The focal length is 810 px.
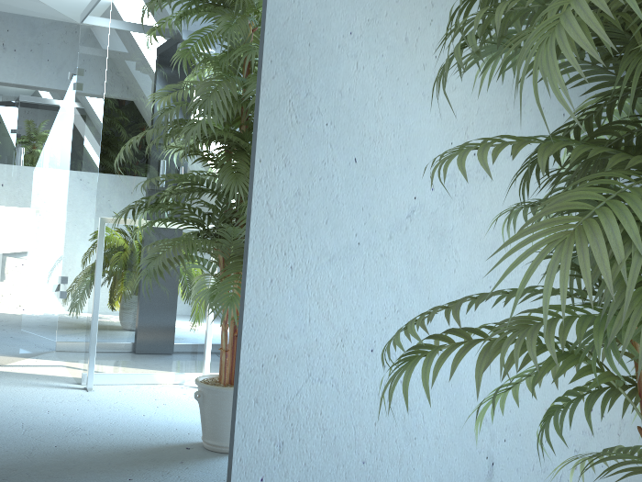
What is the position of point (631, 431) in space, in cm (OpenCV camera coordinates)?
(99, 60, 267)

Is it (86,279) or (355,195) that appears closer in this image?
(86,279)

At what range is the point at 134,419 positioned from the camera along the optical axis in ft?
6.52

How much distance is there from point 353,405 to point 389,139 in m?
0.73

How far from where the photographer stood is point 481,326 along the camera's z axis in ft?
4.44

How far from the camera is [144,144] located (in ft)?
6.44

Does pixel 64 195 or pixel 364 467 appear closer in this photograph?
pixel 64 195

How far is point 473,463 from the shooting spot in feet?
7.91

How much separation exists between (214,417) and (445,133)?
1007mm

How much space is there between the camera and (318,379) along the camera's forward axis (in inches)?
85.8

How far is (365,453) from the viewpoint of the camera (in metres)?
2.25

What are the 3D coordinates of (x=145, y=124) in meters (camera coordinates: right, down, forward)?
(-0.43, -0.28, 1.96)

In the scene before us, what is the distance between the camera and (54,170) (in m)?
1.87

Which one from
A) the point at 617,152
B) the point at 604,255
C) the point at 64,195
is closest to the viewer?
the point at 604,255

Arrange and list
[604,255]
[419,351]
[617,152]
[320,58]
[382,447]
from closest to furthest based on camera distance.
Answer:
[604,255] < [617,152] < [419,351] < [320,58] < [382,447]

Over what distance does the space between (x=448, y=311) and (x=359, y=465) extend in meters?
1.00

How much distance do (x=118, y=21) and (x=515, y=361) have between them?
4.30 feet

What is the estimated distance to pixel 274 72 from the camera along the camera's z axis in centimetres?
209

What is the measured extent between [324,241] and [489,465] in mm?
857

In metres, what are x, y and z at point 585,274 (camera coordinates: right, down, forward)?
(0.29, 0.04, 0.92)

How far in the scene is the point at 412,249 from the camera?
2.29 metres

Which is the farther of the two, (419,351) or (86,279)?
(86,279)

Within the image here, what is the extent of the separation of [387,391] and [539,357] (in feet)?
1.73
